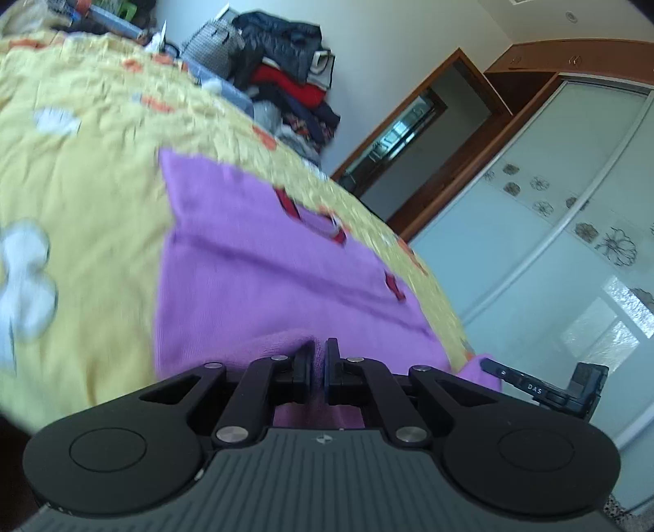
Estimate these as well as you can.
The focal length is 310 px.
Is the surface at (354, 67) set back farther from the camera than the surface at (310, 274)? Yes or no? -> Yes.
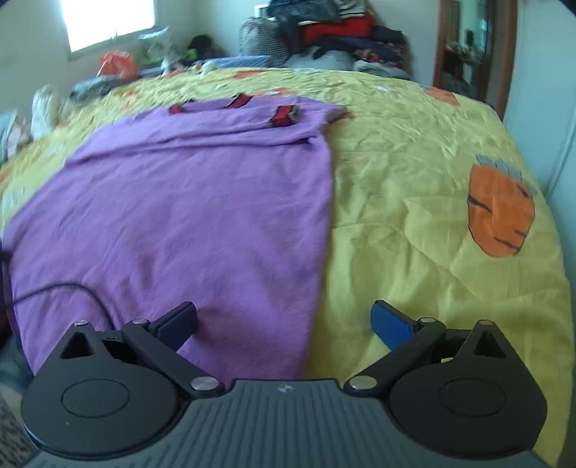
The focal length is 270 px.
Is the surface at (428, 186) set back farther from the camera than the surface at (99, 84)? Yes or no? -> No.
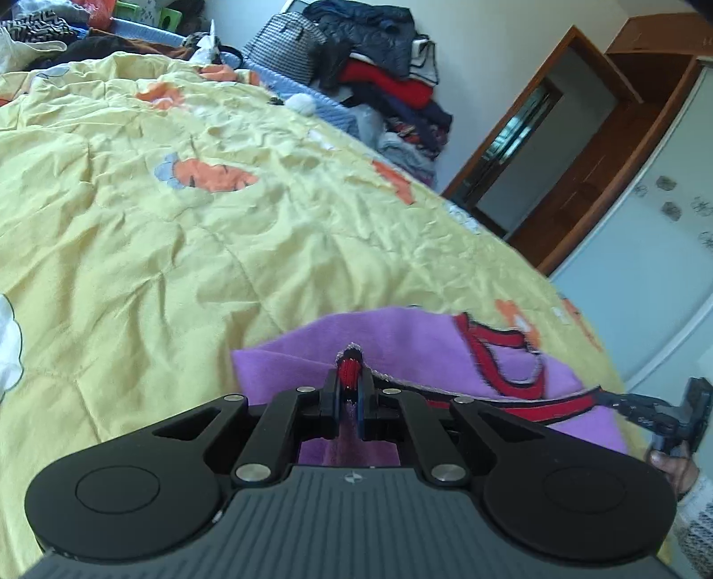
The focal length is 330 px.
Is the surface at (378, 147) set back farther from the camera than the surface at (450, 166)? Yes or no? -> No.
